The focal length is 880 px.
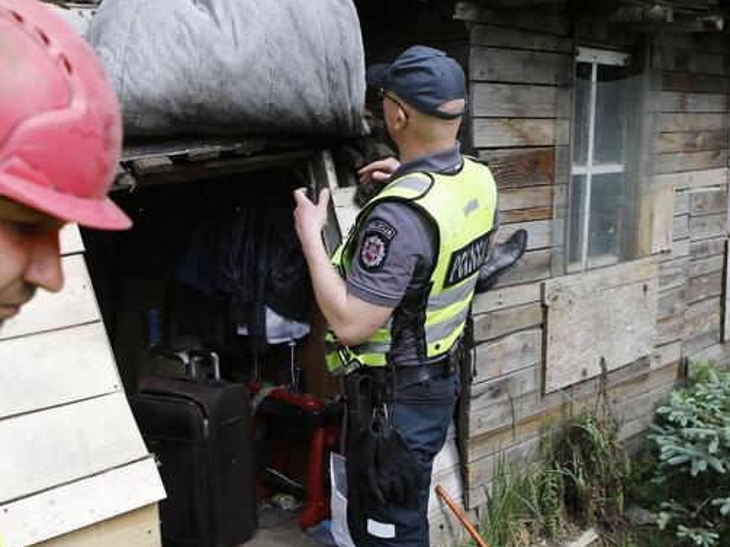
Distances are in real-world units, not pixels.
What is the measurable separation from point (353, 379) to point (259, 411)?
1.99 metres

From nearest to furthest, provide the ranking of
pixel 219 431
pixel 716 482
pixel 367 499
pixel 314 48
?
1. pixel 367 499
2. pixel 314 48
3. pixel 219 431
4. pixel 716 482

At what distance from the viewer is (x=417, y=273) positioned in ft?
9.46

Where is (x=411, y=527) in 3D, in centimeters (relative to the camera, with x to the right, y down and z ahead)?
(16, 88, 304)

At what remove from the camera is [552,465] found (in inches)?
203

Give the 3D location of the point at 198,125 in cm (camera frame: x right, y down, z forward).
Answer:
(-65, -58, 350)

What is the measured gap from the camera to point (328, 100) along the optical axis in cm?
373

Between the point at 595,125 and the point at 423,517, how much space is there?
3.08 meters

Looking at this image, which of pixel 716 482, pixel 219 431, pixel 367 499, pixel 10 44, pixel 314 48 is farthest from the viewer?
pixel 716 482

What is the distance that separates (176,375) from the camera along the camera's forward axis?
4.79m

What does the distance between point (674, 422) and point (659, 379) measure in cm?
42

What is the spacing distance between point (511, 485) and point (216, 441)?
1654 mm

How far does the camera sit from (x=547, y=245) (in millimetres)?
4943

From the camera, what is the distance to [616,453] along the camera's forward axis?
5.33 metres

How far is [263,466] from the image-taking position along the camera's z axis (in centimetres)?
501

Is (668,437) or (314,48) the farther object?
(668,437)

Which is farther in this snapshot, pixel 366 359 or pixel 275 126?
pixel 275 126

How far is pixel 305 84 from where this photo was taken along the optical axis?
11.9 ft

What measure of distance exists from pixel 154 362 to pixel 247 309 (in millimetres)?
1079

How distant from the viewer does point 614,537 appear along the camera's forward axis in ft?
16.8

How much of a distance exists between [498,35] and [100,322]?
97.2 inches

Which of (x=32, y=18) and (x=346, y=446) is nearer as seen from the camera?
(x=32, y=18)

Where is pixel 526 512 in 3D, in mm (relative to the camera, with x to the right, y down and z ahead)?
(910, 1354, 4928)
